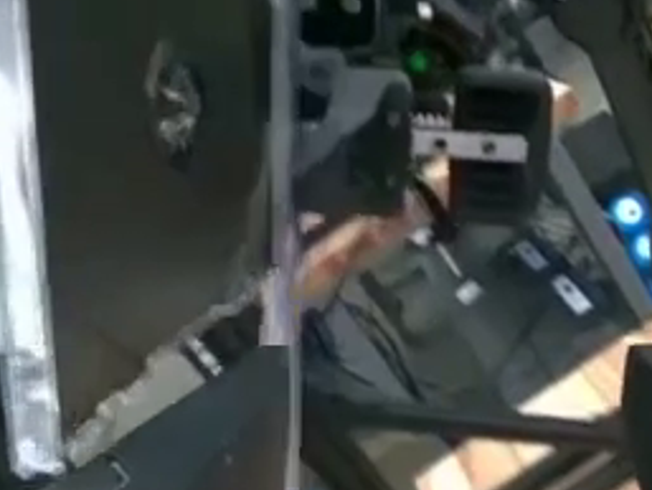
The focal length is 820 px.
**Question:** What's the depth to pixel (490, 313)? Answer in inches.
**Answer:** That's 93.8 inches.

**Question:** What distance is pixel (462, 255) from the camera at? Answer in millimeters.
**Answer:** 2809 millimeters.

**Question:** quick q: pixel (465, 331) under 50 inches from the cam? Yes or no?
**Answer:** no

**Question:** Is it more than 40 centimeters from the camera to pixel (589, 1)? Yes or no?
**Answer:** yes

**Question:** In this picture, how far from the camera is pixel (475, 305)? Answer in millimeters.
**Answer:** About 2471 millimeters.

